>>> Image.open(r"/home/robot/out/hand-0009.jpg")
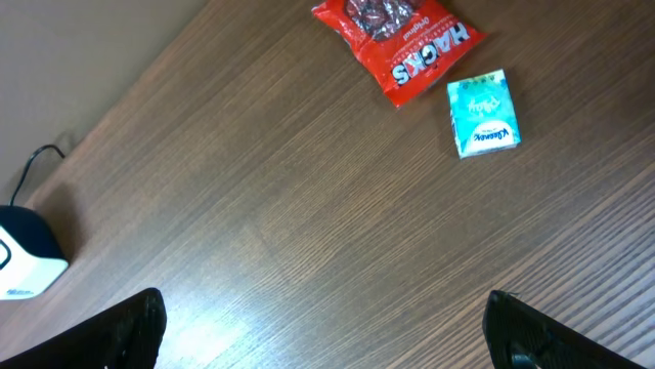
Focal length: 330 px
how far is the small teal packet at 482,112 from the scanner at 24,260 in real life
About 58.4 cm, straight-line.

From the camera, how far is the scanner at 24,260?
That's 43.4 cm.

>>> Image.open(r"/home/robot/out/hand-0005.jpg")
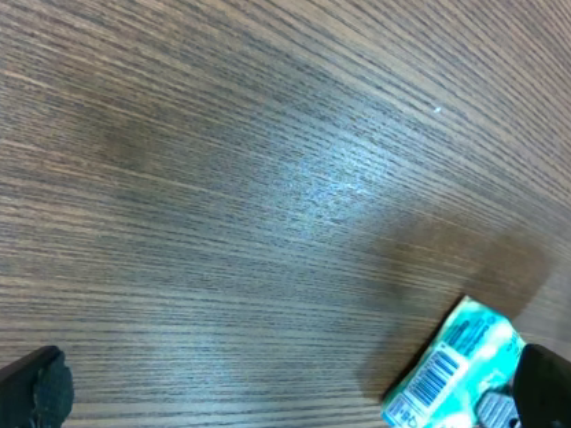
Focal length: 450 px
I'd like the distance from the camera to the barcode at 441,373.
20.8 cm.

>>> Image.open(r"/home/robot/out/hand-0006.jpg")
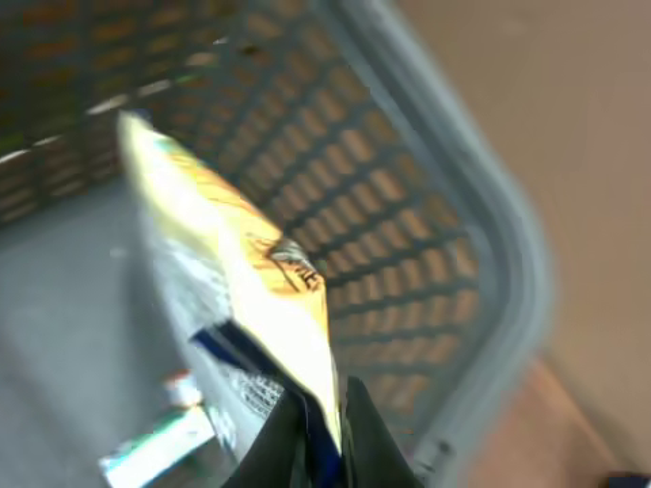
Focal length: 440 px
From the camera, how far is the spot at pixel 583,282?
Depth: 55.7 cm.

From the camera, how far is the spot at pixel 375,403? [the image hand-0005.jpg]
About 22.5 cm from the camera.

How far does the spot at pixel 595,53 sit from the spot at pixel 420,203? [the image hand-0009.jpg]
Approximately 22.1 cm.

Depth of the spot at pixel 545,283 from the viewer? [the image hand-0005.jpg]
The depth is 27.3 cm.

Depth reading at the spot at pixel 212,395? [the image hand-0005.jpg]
The depth is 16.5 cm.

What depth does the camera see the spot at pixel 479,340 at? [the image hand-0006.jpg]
Maybe 24.2 cm.

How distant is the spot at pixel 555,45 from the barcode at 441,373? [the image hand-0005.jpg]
Close to 15.6 cm.

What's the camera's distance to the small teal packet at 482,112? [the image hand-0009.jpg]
31.5 cm.

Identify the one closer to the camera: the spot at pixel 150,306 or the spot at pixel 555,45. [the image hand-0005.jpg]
The spot at pixel 150,306.

